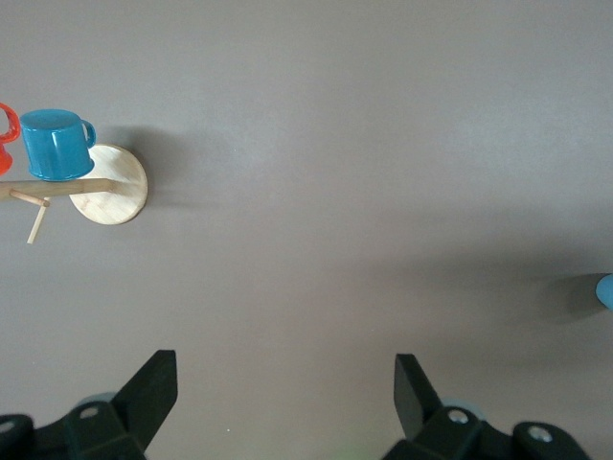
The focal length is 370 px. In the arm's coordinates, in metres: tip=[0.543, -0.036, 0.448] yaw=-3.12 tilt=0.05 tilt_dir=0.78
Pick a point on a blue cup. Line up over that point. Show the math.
Blue cup: pixel (56, 139)
Spot straight below the gripper: (312, 238)
Gap right in the image ~ -0.305 m
Gap up in the image ~ 0.147 m
Image right, in the arm's axes = (cos(yaw), sin(yaw)) = (cos(-3.12), sin(-3.12)) = (-1.000, -0.022)
Image up, in the arm's axes = (-sin(yaw), cos(yaw)) = (0.022, -1.000)
Move = gap right * image right + gap up * image up = -0.305 * (-1.000, -0.022) + 0.147 * (0.022, -1.000) = (0.308, -0.140) m
New position = tip + move = (0.543, -0.036) + (0.308, -0.140) = (0.851, -0.176) m
Distance to move = sqrt(0.308**2 + (-0.140)**2) = 0.338 m
Lined up to begin with (within 0.02 m)? 0.338 >= 0.02, so no
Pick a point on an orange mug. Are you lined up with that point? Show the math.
Orange mug: pixel (11, 134)
Spot straight below the gripper: (312, 238)
Gap right in the image ~ -0.305 m
Gap up in the image ~ 0.143 m
Image right, in the arm's axes = (cos(yaw), sin(yaw)) = (cos(-3.12), sin(-3.12)) = (-1.000, -0.022)
Image up, in the arm's axes = (-sin(yaw), cos(yaw)) = (0.022, -1.000)
Move = gap right * image right + gap up * image up = -0.305 * (-1.000, -0.022) + 0.143 * (0.022, -1.000) = (0.308, -0.136) m
New position = tip + move = (0.543, -0.036) + (0.308, -0.136) = (0.851, -0.172) m
Distance to move = sqrt(0.308**2 + (-0.136)**2) = 0.337 m
Lined up (within 0.02 m)? 0.337 >= 0.02, so no
